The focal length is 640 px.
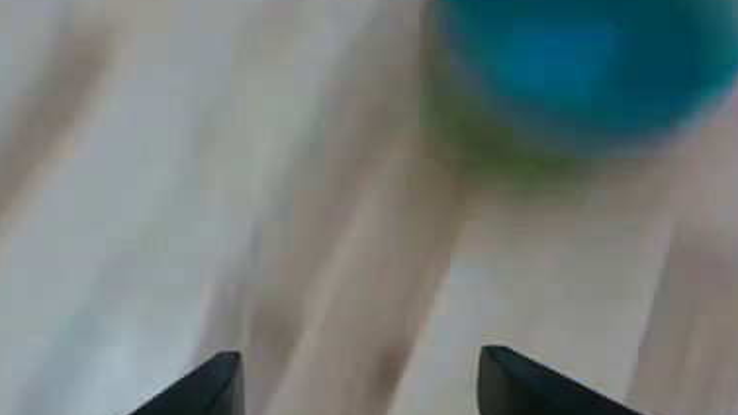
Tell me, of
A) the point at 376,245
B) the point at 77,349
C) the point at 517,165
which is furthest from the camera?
the point at 517,165

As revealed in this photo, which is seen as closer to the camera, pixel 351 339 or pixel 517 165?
pixel 351 339

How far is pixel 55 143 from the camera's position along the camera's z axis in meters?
0.257

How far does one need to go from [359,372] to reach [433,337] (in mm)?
34

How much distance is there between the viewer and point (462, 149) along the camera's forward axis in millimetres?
288

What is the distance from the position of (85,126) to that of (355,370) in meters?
0.153

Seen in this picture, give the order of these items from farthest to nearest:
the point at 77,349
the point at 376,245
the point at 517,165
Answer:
the point at 517,165, the point at 376,245, the point at 77,349

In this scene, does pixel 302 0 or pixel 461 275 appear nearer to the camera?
pixel 461 275

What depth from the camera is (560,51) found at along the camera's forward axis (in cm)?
29.2

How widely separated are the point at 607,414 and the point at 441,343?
0.578 ft

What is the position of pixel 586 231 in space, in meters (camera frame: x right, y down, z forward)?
(0.092, 0.011, 0.283)

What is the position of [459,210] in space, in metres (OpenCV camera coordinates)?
(0.037, 0.002, 0.277)

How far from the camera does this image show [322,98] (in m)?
0.286

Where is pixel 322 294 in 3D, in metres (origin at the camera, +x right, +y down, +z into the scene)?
(-0.019, 0.035, 0.253)

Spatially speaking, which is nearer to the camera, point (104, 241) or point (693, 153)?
point (104, 241)

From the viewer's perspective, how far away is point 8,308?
22.9 centimetres

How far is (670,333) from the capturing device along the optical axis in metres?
0.272

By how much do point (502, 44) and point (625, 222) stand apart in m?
0.094

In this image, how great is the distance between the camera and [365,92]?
0.291m

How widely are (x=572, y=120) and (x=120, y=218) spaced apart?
0.182 metres

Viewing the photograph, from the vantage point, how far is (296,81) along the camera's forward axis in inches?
11.30

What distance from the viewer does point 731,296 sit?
0.284 metres

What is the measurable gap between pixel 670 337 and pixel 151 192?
223mm
